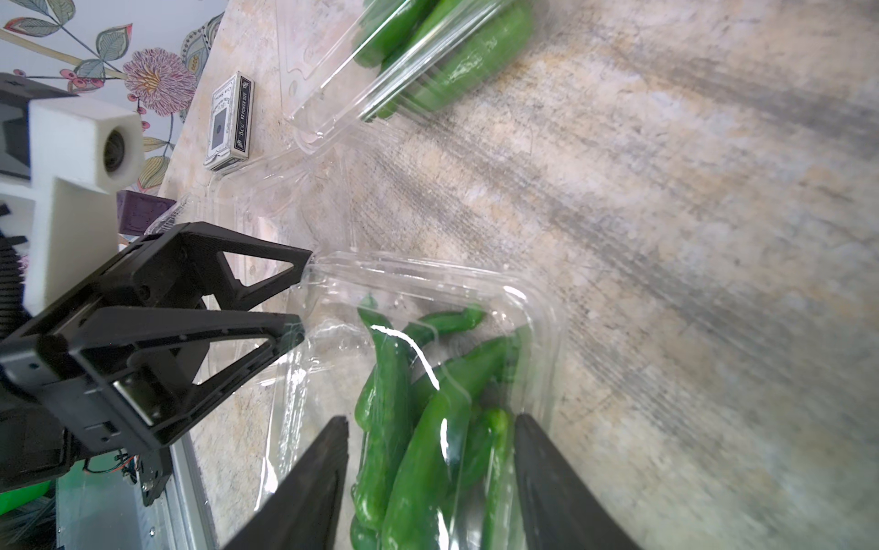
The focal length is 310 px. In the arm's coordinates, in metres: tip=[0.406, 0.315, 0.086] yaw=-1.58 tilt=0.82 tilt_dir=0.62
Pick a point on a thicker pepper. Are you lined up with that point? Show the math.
Thicker pepper: at (431, 459)
Going straight down, the gripper lands at: (508, 393)
Error right in the image ≈ -0.013 m
Error up in the image ≈ -0.015 m
Image right, in the arm's axes = (cos(yaw), sin(yaw)) = (cos(-1.58), sin(-1.58)) = (-0.009, -1.000)
Image up, in the arm's axes = (-sin(yaw), cos(yaw)) = (1.000, -0.009)
Move = error right × image right + error up × image up = -0.013 × (-0.009, -1.000) + (-0.015) × (1.000, -0.009) = (-0.015, 0.013) m
Target = tip + move = (0.406, 0.315) + (-0.015, 0.013) = (0.391, 0.328) m
Length of the move = √((-0.015)² + 0.013²) = 0.01985 m
Lined up (within 0.02 m)? 0.01985 < 0.02, so yes
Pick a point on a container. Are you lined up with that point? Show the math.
Container: at (337, 39)
Going straight down, the gripper lands at: (508, 393)
Error right in the image ≈ -0.138 m
Error up in the image ≈ 0.258 m
Image right, in the arm's axes = (cos(yaw), sin(yaw)) = (cos(-1.58), sin(-1.58)) = (-0.009, -1.000)
Image up, in the arm's axes = (-sin(yaw), cos(yaw)) = (1.000, -0.009)
Move = error right × image right + error up × image up = -0.138 × (-0.009, -1.000) + 0.258 × (1.000, -0.009) = (0.259, 0.136) m
Target = tip + move = (0.406, 0.315) + (0.259, 0.136) = (0.665, 0.451) m
Length of the move = √(0.259² + 0.136²) = 0.293 m
Lined up (within 0.02 m)? 0.293 ≥ 0.02, so no
